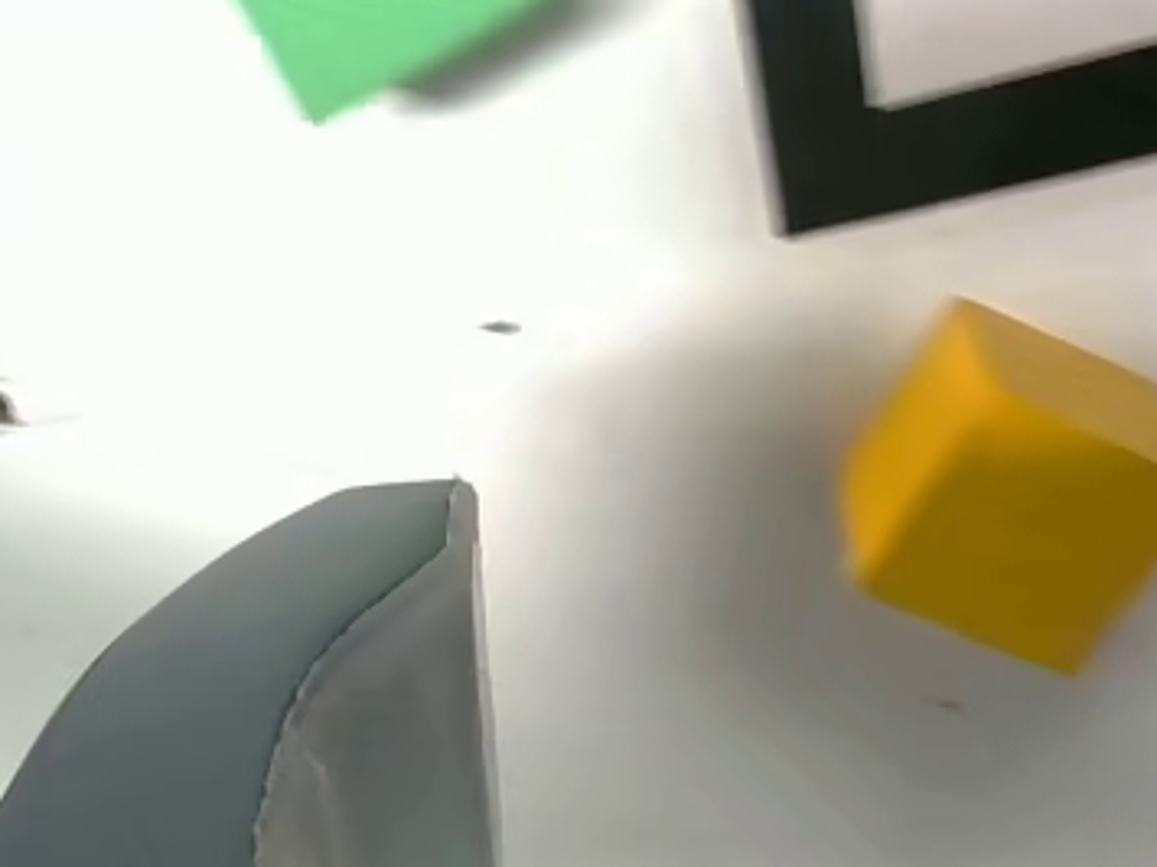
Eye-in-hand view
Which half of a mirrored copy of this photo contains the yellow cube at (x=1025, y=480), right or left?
left

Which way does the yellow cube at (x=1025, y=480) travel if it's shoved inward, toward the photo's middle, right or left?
left

